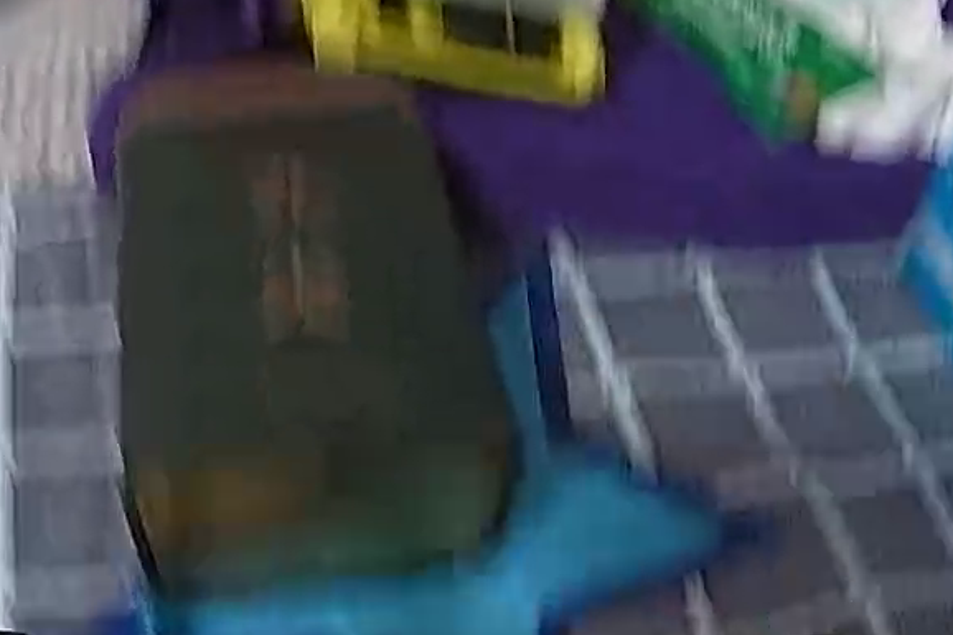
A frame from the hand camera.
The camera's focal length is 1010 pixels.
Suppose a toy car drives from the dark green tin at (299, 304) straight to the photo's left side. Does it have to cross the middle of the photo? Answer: no
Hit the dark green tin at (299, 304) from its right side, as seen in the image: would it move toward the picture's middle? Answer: no
